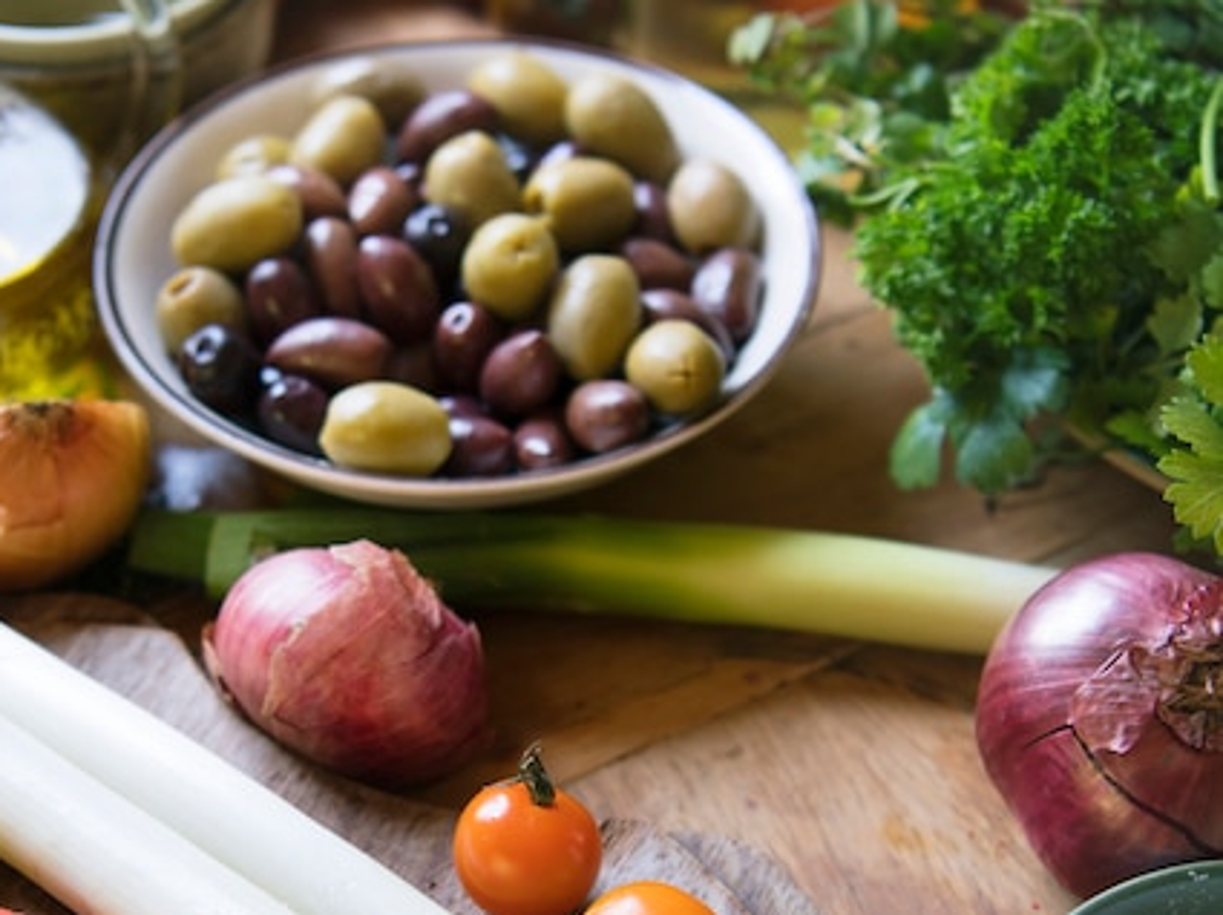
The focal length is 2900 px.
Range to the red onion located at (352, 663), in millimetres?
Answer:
Roughly 564 millimetres.
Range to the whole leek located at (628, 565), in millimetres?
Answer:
Roughly 614 millimetres.
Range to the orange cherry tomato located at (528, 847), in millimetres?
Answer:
Roughly 541 millimetres.
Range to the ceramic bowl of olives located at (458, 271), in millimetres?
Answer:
Roughly 630 millimetres.
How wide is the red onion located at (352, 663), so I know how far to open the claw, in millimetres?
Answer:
roughly 43 millimetres
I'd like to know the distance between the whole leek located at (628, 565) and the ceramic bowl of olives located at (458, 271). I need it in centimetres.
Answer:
roughly 7.6 centimetres
